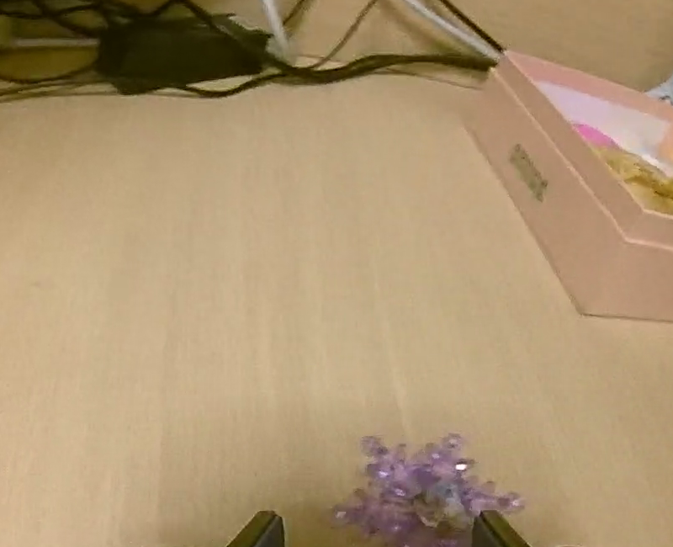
**Question:** How far does point x=424, y=7 lie from the point of view of this shot in mm?
**Answer:** 473

**Question:** In this picture, how far from the camera is point x=580, y=29 in mm?
**Answer:** 508

**Question:** what depth is the light wooden desk @ x=123, y=322 at
In mm, please.
**Answer:** 249

